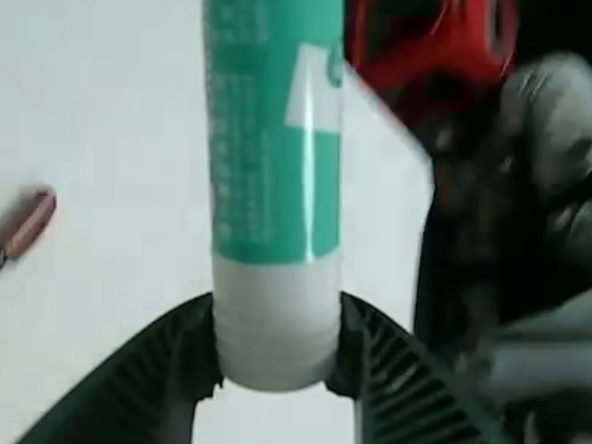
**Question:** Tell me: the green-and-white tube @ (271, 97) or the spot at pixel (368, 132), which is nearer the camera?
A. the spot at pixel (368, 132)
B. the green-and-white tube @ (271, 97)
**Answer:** B

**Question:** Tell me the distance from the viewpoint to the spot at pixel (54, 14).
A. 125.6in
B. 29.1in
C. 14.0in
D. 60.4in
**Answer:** C

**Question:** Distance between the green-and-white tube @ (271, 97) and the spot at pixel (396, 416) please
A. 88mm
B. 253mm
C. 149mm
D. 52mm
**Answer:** D

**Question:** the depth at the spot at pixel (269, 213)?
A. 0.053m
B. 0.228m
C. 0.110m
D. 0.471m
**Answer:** C

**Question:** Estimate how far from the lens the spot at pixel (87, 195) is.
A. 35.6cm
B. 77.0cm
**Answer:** A

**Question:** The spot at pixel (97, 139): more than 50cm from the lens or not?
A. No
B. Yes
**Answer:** A

